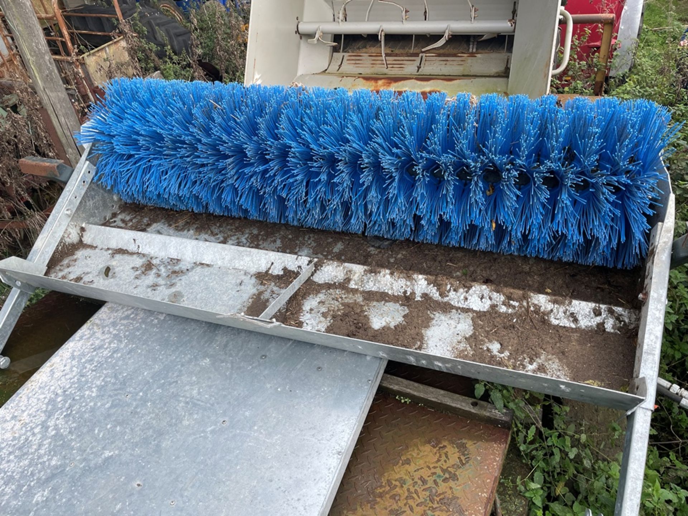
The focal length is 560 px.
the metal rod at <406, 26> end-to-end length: 0.88 m
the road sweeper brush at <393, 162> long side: 1.42 m
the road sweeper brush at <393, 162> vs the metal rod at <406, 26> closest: the road sweeper brush
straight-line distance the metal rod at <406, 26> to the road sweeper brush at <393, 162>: 1.18 m
